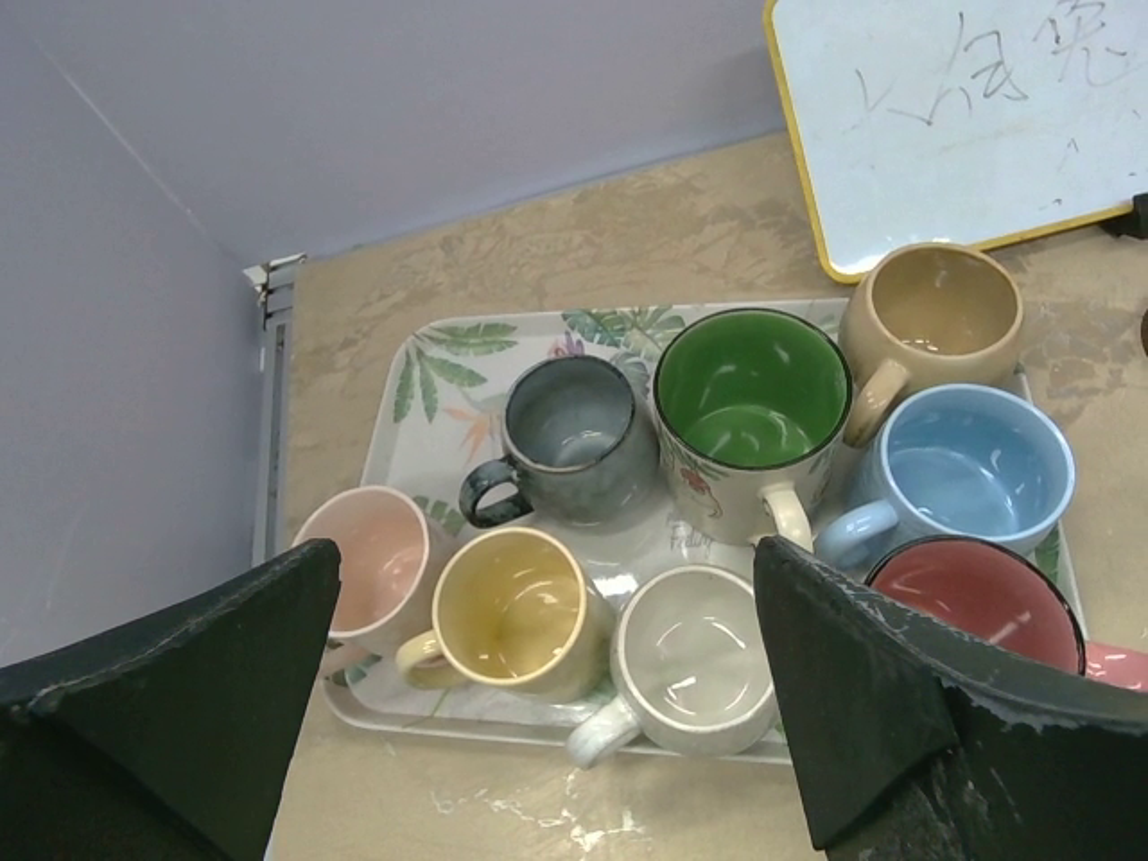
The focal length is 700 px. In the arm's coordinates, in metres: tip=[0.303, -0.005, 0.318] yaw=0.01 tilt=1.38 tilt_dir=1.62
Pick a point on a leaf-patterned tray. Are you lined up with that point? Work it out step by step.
Leaf-patterned tray: at (456, 368)
Spot straight below the gripper: (651, 718)
Error right in the image ≈ -0.148 m
Error up in the image ≈ 0.276 m
Image right, in the arm's axes = (cos(yaw), sin(yaw)) = (cos(0.01), sin(0.01)) = (1.000, 0.010)
Image up, in the arm's axes = (-sin(yaw), cos(yaw)) = (-0.010, 1.000)
Move = error right · image right + error up · image up = -0.148 · (1.000, 0.010) + 0.276 · (-0.010, 1.000) = (-0.151, 0.275) m
New position = tip + move = (0.303, -0.005) + (-0.151, 0.275) = (0.152, 0.270) m
Distance to move = √((-0.151)² + 0.275²) = 0.314 m
Lined up (within 0.02 m)? 0.314 ≥ 0.02, so no
